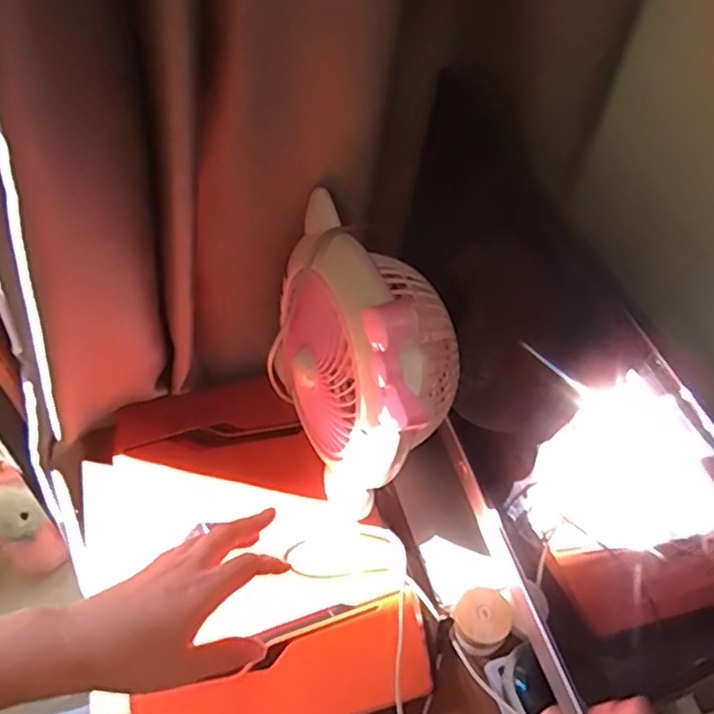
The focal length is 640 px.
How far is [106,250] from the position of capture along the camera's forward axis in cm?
50.7

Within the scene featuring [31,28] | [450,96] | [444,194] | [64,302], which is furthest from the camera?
[444,194]

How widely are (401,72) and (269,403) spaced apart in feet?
1.277

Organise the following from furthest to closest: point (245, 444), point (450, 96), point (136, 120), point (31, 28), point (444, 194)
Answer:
point (245, 444) → point (444, 194) → point (450, 96) → point (136, 120) → point (31, 28)

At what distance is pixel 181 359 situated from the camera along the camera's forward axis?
69.8 centimetres

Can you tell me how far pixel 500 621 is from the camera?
0.608 metres

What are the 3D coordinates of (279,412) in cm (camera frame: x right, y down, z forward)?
(-9.1, 6.4, 74.8)

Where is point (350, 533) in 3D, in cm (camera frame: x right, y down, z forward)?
(-0.6, 18.0, 65.2)

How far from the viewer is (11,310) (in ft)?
1.745

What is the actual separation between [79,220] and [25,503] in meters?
0.863

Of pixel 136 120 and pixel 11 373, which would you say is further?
pixel 11 373

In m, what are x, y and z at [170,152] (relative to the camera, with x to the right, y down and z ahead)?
(-0.141, -0.154, 0.481)

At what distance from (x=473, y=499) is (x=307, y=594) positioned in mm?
192

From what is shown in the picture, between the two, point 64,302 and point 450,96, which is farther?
point 450,96

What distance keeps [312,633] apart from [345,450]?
0.172m

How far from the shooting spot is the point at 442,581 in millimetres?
663

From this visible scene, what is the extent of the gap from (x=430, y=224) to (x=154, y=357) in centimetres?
32.6

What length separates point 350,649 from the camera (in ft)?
1.926

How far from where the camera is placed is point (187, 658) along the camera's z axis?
1.242 feet

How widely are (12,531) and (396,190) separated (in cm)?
96.5

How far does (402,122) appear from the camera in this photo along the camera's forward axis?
590 millimetres

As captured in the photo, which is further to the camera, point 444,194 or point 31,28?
point 444,194

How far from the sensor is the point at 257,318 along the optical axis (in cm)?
71.5
